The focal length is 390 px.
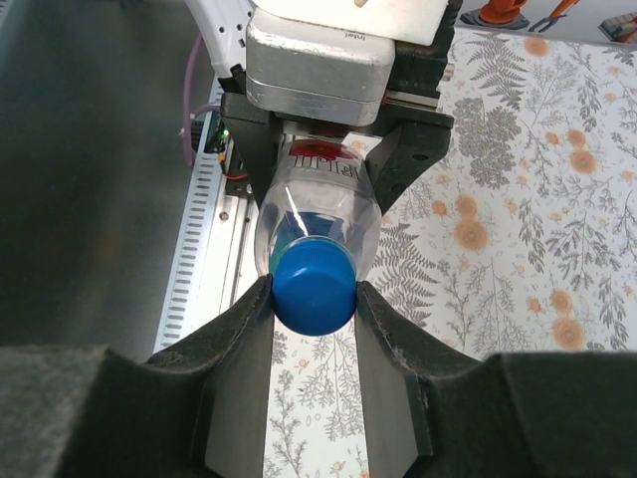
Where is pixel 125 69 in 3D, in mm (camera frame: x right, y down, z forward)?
(-295, -255, 589)

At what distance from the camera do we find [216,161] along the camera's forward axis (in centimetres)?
54.8

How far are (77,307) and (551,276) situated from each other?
611 mm

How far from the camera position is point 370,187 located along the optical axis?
197 mm

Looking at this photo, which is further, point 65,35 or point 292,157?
point 65,35

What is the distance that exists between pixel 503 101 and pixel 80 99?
2.096ft

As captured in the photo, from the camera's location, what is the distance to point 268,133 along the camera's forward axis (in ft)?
0.576

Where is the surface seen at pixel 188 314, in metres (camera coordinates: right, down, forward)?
(-0.162, 0.094, 0.480)

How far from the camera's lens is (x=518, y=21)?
27.71 inches

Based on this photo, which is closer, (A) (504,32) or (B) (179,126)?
(B) (179,126)

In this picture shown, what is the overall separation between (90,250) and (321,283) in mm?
473

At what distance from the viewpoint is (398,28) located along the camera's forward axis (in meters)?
0.106

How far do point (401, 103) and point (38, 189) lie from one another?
0.545m

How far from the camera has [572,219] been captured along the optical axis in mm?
548

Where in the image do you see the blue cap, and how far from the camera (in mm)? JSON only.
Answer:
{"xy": [315, 287], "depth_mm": 131}

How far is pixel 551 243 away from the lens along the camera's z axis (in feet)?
1.755

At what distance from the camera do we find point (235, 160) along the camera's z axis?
0.541 m

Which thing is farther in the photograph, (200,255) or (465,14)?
(465,14)
